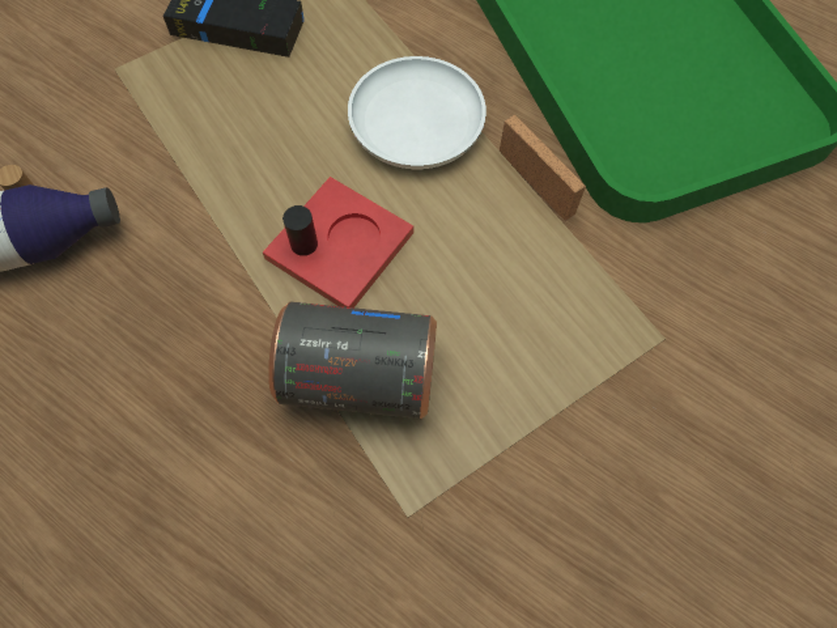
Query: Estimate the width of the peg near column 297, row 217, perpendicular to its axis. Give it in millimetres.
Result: 22 millimetres
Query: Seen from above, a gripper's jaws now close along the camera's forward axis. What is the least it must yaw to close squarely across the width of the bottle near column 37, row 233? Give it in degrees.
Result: 17°
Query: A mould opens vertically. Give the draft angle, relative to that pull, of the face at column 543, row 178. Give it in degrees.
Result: 0°
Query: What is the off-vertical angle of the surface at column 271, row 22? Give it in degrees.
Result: 90°
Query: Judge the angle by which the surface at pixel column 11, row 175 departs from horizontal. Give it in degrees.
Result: 1°
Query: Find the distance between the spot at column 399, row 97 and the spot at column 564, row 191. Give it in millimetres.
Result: 183 millimetres
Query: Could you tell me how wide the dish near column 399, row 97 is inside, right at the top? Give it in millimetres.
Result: 116 millimetres
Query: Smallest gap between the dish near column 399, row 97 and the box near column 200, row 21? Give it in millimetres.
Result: 82 millimetres
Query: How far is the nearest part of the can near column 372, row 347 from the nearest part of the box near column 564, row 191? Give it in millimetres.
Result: 160 millimetres
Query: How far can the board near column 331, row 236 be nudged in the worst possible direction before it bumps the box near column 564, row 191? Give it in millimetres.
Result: 112 millimetres
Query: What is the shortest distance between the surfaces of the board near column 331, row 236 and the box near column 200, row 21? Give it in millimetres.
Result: 151 millimetres
